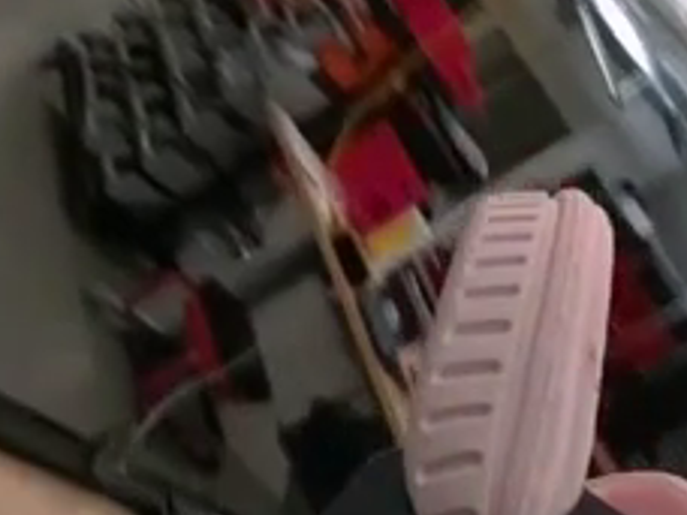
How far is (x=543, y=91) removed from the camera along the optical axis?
5651 mm

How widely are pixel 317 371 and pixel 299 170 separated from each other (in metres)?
0.694

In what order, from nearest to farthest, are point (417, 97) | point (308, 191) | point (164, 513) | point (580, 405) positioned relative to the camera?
point (580, 405), point (164, 513), point (308, 191), point (417, 97)

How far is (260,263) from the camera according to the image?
3.350 metres

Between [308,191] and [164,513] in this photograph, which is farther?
[308,191]

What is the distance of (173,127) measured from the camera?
11.098 ft

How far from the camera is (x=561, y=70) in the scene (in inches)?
221.78

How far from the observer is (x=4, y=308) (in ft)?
8.802

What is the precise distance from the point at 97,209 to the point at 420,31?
4.145ft

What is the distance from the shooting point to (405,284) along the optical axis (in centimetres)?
252.2

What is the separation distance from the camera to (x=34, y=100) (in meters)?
3.649

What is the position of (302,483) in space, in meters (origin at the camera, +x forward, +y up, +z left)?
(2.832, -0.667, 0.118)

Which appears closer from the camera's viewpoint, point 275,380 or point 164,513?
point 164,513

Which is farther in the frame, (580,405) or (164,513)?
(164,513)

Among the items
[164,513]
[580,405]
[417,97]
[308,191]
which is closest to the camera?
[580,405]

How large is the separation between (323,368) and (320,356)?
4.6 cm

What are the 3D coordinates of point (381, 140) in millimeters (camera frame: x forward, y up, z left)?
(3213, 374, -125)

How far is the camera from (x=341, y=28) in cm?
325.0

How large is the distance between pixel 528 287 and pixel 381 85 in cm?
315.9

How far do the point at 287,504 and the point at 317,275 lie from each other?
0.755m

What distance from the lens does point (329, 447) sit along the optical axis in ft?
9.465

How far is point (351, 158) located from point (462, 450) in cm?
310.5

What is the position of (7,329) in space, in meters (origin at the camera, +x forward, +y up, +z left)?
(2.628, -0.198, 0.897)
